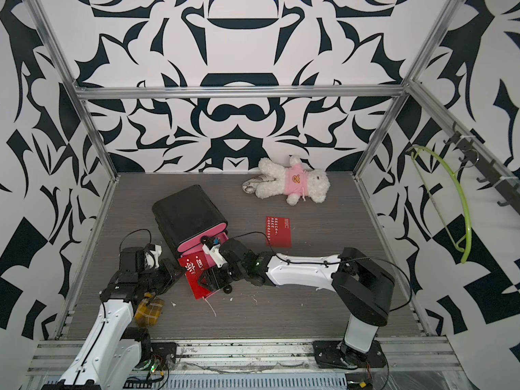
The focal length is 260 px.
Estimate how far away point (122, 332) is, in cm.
54.8
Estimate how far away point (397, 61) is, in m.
0.878
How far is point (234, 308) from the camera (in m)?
0.850
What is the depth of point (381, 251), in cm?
99.5
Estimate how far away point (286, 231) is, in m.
1.033
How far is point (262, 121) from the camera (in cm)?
106.1
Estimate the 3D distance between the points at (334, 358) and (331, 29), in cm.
99.3
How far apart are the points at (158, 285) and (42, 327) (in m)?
0.414
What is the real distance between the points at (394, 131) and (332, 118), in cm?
24.5
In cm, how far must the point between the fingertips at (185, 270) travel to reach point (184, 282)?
3.5
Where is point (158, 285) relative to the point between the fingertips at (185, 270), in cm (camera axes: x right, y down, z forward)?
-5.7, 1.1, -10.7
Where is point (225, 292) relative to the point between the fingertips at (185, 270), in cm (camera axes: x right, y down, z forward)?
13.0, 7.6, 1.7
